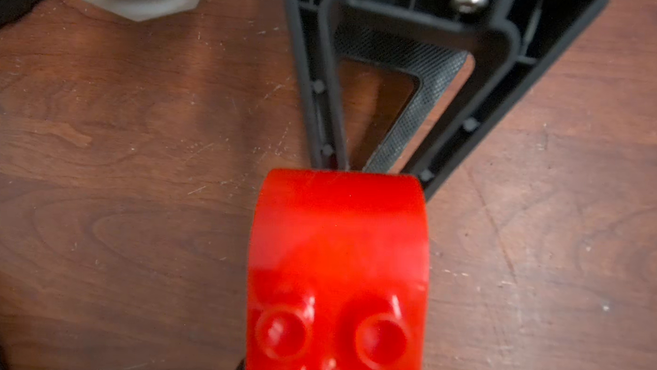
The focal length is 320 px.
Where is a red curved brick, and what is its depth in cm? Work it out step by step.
Location: (334, 286)
Opposite edges: (247, 311), (425, 318)
Size in pixels = √((425 - 247)² + (318 - 311)²) = 178 px
Physical size ≈ 3.7 cm
Distance = focal length · physical size / size in pixels = 320 · 3.7 / 178 = 6.7 cm
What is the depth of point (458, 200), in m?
0.155
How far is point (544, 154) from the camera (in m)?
0.154
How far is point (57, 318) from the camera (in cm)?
16.9
